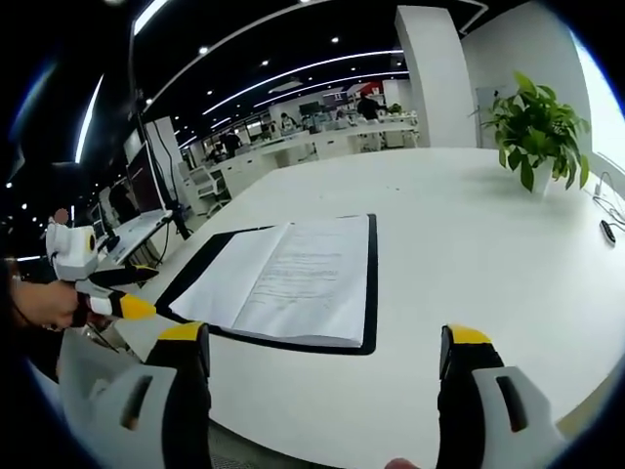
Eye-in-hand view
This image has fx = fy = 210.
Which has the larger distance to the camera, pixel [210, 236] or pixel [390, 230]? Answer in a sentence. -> Pixel [210, 236] lies farther out.
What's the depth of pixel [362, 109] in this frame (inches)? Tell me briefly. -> 149 in, roughly.
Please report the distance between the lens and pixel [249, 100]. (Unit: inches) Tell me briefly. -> Somewhere near 192 in.
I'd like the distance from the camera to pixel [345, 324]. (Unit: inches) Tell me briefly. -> 9 in from the camera.
